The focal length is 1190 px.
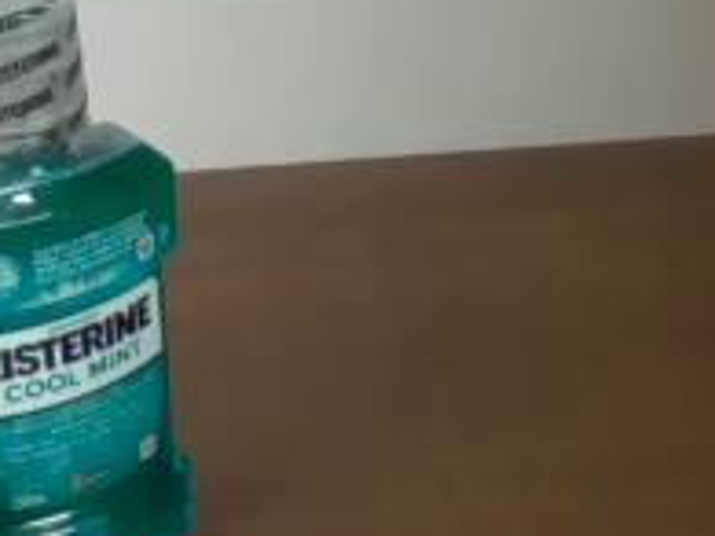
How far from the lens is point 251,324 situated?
48.6 centimetres

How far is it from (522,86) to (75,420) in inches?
15.36

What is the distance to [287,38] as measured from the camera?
23.81 inches

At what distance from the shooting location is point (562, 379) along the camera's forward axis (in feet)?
1.513

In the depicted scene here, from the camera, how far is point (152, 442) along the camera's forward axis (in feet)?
1.099

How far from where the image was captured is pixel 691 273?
53.8 cm

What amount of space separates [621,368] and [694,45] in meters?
0.245

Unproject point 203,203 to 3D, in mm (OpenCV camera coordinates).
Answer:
(-77, -32, 590)

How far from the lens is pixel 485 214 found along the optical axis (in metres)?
0.582

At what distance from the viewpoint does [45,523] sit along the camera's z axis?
0.319m

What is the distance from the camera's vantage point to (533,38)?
63.2cm

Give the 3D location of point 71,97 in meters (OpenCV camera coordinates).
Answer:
(-0.069, -0.042, 0.284)

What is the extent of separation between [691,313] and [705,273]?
1.49 inches

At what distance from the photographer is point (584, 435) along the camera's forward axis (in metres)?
0.431

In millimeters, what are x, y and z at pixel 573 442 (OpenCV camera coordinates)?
(69, 59, 426)
